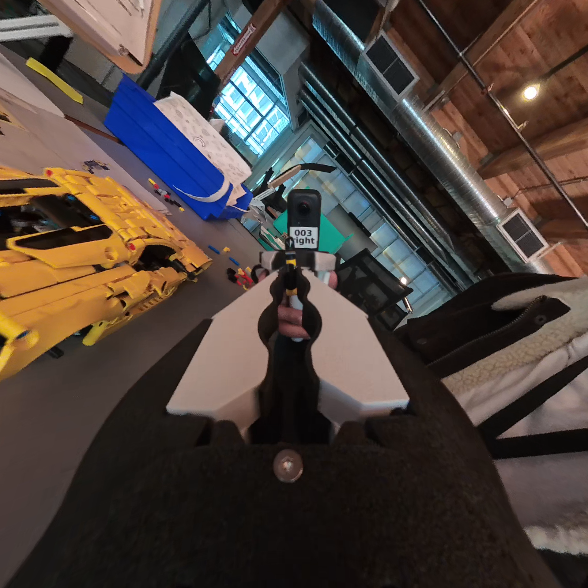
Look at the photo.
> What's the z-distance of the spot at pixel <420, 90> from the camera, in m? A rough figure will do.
Around 3.39 m.
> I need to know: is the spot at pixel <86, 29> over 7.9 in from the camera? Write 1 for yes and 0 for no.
1
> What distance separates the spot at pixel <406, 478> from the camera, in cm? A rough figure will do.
Around 5 cm.
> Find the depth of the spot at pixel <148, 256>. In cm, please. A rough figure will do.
Around 22 cm.
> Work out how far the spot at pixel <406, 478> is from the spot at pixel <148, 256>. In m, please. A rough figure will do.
Around 0.24 m.
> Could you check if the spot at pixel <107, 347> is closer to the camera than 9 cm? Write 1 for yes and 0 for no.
0
